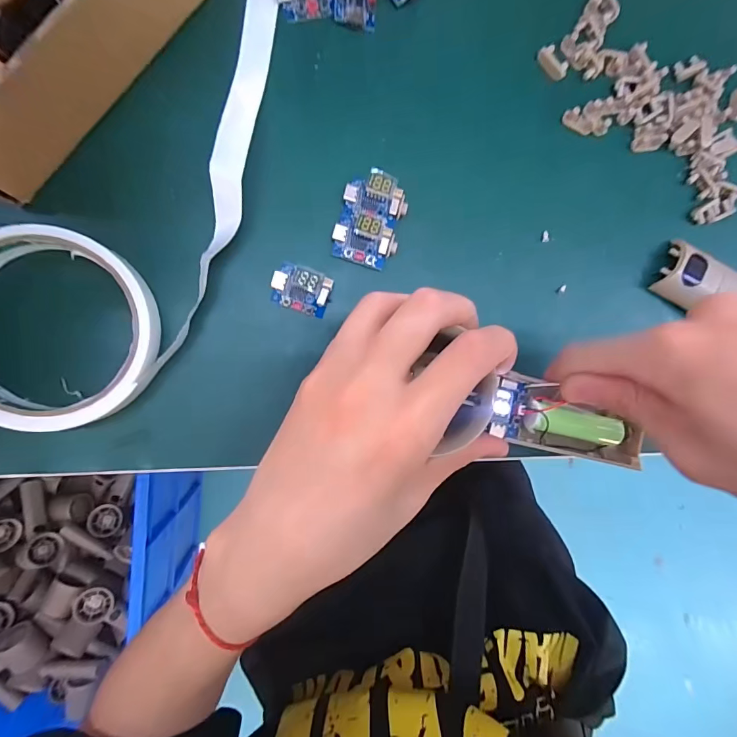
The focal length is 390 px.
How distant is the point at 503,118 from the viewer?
0.227 metres

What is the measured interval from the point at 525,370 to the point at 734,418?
111mm

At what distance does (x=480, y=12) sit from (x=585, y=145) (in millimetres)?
96

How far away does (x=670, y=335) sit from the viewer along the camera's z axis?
0.142 meters

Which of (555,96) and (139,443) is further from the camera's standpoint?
(555,96)

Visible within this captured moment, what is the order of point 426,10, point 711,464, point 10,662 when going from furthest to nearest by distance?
point 10,662 > point 426,10 > point 711,464

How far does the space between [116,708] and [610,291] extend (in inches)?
14.51

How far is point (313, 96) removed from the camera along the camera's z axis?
0.684 ft

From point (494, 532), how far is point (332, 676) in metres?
0.174

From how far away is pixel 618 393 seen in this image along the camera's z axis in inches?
6.64

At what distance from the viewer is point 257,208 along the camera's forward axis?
0.639 ft

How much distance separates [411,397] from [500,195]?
0.496ft

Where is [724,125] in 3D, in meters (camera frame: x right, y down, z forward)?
(0.218, -0.149, 0.241)

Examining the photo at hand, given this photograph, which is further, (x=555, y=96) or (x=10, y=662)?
(x=10, y=662)

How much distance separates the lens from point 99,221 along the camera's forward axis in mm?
215

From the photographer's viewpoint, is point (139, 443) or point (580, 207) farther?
point (580, 207)

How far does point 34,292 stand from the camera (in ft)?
0.744

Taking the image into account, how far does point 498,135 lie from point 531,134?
2.0 cm

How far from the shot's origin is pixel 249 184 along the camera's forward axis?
0.191 meters

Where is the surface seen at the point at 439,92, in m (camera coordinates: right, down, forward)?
(0.040, -0.154, 0.220)

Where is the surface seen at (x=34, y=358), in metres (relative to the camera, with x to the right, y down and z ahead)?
(-0.187, -0.006, 0.221)

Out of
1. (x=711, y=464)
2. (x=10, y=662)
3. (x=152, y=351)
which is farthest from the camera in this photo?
(x=10, y=662)

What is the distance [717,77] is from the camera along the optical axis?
0.235 metres
